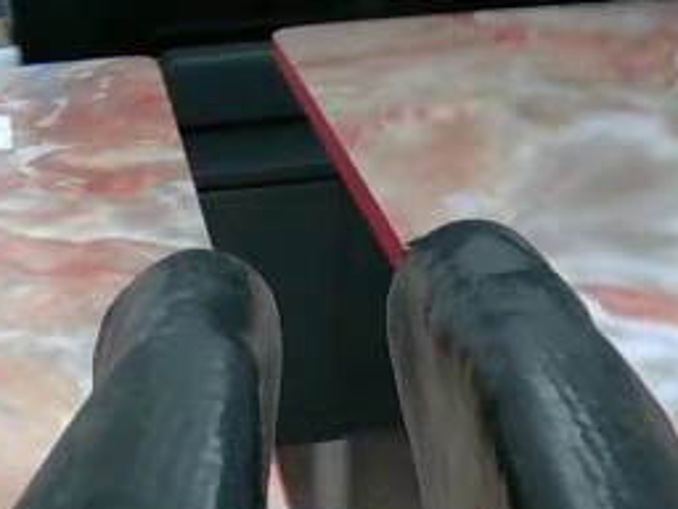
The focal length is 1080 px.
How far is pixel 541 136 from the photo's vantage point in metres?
0.682

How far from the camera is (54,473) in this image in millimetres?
75

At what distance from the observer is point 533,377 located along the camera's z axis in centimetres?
7.3

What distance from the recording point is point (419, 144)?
66.4cm

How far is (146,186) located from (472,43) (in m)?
0.426

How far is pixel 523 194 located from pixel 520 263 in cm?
49.1

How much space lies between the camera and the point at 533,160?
635 mm

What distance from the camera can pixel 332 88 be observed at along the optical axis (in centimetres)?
79.2

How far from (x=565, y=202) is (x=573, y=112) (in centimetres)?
18.9

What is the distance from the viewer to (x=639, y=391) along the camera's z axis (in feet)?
0.252

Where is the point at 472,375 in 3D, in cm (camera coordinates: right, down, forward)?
(0.9, 0.9, 7.6)

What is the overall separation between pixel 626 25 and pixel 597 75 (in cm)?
21.7

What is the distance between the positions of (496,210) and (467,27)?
19.98 inches

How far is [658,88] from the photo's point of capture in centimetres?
80.5

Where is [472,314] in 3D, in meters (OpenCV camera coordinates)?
(0.010, 0.005, 0.082)

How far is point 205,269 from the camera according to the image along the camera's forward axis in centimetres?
9.5

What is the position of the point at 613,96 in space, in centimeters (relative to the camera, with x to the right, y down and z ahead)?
(19.2, -10.9, 77.9)
